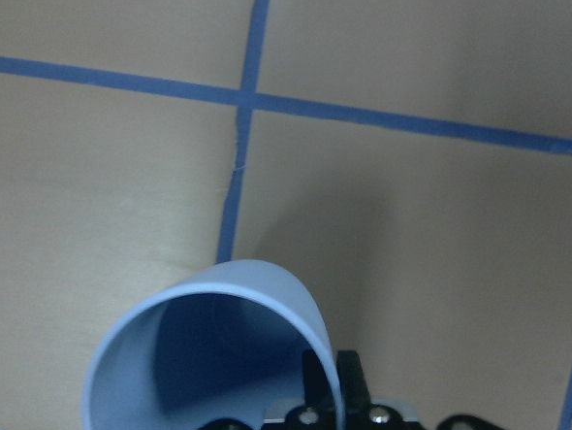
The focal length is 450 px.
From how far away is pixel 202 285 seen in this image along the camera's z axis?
0.455 feet

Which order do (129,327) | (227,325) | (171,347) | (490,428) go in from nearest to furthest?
(490,428) → (129,327) → (171,347) → (227,325)

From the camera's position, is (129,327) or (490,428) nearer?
(490,428)

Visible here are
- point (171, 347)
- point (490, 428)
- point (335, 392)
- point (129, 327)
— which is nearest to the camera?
point (490, 428)

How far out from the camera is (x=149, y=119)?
280 mm

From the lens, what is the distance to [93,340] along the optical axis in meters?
0.291

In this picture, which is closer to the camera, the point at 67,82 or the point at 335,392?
the point at 335,392

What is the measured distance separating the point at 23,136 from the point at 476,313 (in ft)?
1.007

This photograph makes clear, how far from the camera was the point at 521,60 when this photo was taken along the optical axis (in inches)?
10.76

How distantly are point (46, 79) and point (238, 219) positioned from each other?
0.477 feet

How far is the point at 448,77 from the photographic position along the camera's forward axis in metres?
0.275

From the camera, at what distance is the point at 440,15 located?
10.70 inches

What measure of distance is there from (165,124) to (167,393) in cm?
16.4

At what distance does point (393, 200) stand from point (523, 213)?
83mm

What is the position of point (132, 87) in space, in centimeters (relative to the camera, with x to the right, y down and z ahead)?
(-9.4, -7.8, 27.7)

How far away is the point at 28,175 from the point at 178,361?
0.547 ft

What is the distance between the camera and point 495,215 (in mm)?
281

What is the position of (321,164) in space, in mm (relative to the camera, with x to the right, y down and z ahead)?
(22, -32, 280)

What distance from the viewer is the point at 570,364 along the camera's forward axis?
0.288 metres

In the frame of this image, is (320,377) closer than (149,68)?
Yes

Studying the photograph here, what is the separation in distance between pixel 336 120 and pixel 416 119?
0.049 m

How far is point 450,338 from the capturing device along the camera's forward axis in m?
0.288

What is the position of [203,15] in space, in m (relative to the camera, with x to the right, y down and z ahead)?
(-0.050, -0.121, 0.274)
